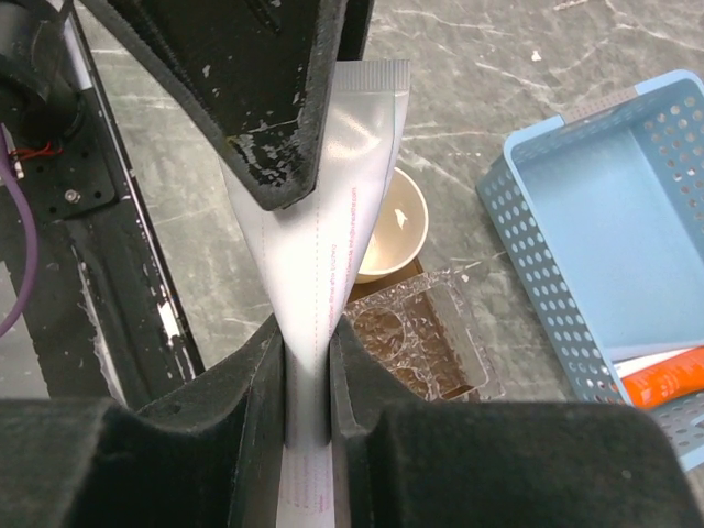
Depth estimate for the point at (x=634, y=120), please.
0.500 meters
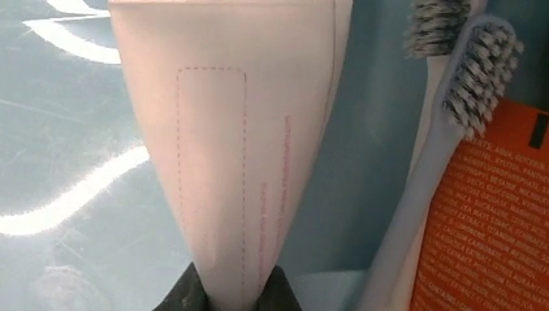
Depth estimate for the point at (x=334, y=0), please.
0.113 meters
